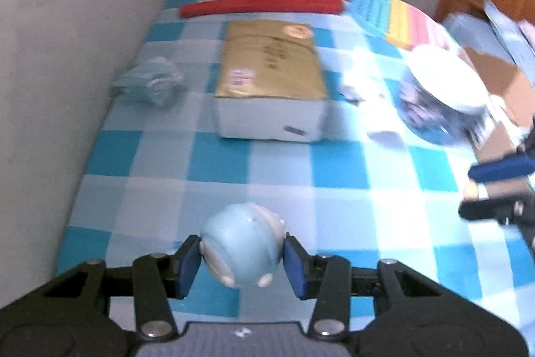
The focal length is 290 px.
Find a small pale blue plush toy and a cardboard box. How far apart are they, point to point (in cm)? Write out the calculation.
Small pale blue plush toy: at (242, 239), depth ~ 13.8 cm
Cardboard box: at (271, 92), depth ~ 23.9 cm
Difference across the image ~ 10.2 cm
Depth difference = 23.9 - 13.8 = 10.1 cm
Straight-line distance = sqrt(difference across the image**2 + depth difference**2) = sqrt(10.2**2 + 10.1**2) = 14.4 cm
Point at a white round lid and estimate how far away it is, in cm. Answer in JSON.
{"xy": [439, 71], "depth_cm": 25.2}
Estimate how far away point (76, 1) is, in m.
0.214
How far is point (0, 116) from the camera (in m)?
0.149
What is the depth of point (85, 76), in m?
0.262
